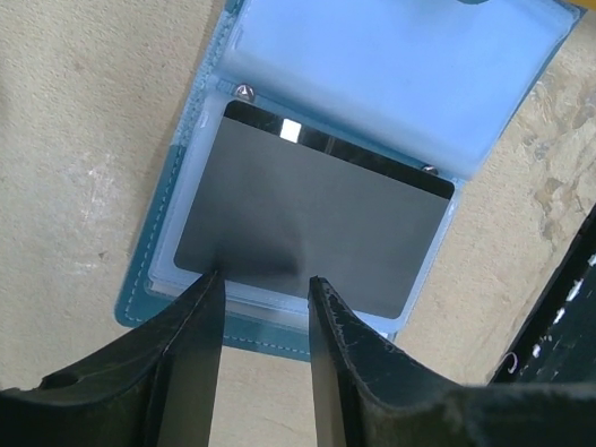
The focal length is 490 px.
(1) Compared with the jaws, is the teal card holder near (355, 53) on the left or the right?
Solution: Right
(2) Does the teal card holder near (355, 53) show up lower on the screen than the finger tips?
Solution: No
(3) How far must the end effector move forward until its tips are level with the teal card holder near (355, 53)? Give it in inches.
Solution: 1.9 inches
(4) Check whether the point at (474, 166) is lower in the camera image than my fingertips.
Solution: No
